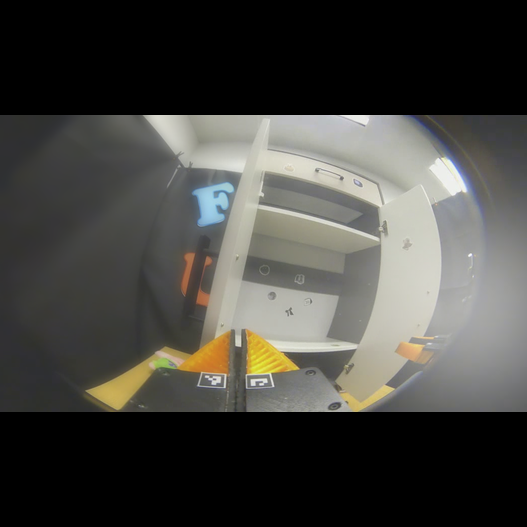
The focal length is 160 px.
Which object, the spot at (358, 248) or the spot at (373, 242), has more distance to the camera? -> The spot at (358, 248).
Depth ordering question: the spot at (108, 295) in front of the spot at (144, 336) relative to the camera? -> Yes.
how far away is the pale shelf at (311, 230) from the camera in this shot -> 51.9 cm.
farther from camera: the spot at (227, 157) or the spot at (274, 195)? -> The spot at (227, 157).
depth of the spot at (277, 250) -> 69.9 cm.
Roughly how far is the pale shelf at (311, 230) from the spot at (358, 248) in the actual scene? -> 25.8 cm.
